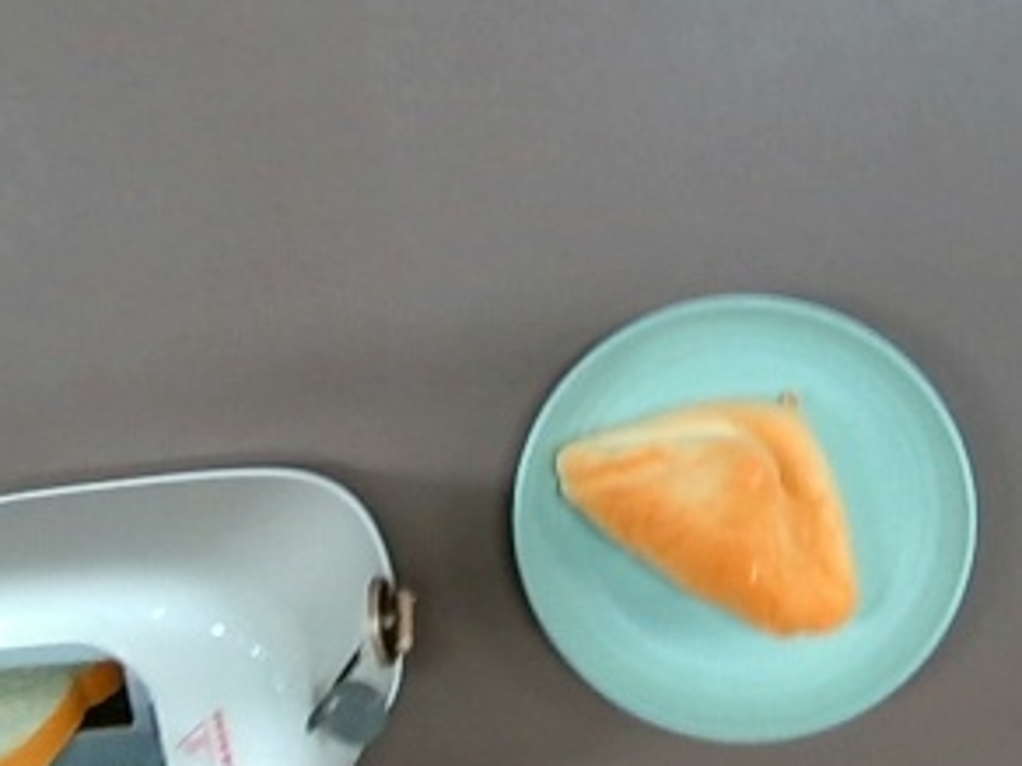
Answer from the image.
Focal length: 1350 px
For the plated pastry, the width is 0.091 m.
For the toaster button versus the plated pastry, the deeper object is the plated pastry.
